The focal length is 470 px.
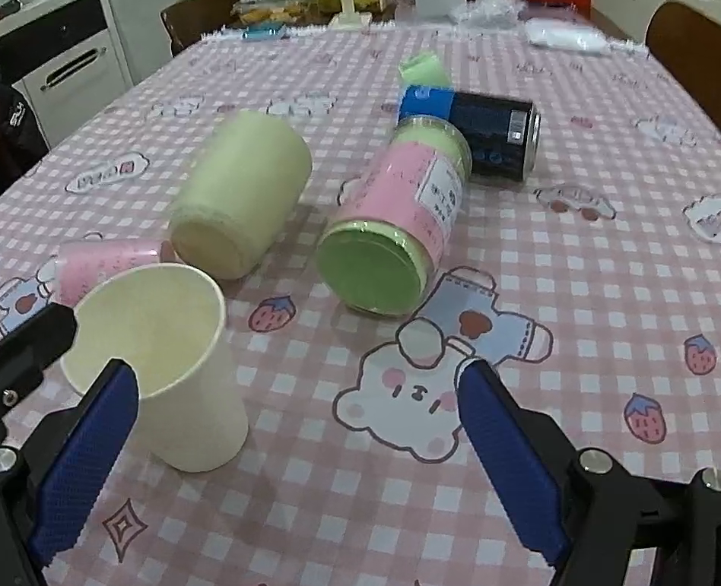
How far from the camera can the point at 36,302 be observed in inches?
11.95

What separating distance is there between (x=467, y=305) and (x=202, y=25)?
891mm

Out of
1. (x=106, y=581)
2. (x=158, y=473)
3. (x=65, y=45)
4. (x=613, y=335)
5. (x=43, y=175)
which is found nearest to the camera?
(x=106, y=581)

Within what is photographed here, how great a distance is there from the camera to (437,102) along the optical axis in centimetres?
35.1

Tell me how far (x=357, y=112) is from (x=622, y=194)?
0.942 feet

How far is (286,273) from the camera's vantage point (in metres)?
0.315

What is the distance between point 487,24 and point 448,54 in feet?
0.558

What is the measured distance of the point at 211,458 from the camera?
0.208m

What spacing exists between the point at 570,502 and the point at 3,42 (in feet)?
4.888

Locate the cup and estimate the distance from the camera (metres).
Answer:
(169, 362), 0.219 metres

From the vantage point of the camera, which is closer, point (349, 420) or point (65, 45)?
point (349, 420)

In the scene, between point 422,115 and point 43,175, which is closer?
point 422,115

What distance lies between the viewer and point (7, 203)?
0.409 meters

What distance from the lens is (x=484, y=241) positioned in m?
0.325

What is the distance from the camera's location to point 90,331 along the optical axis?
18.2cm

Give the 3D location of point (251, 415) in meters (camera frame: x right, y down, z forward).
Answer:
(-0.056, 0.066, 0.240)

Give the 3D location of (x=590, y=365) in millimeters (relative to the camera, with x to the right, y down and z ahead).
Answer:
(134, 44, 247)

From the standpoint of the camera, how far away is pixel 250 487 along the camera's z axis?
0.211 m
